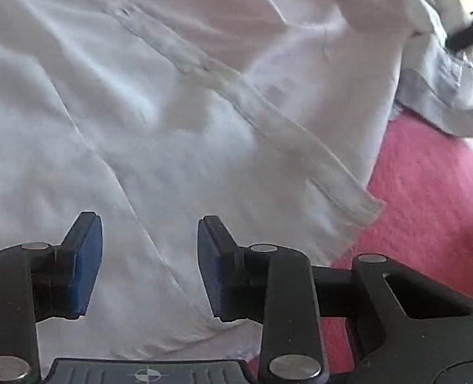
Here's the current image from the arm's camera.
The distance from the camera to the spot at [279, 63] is 33.5 centimetres.
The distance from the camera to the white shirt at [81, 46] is 28.5 centimetres.
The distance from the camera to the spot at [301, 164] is 27.8 centimetres.
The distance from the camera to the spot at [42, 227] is 20.4 centimetres.
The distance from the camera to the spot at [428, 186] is 32.2 centimetres.
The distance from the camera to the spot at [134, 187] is 23.6 centimetres.
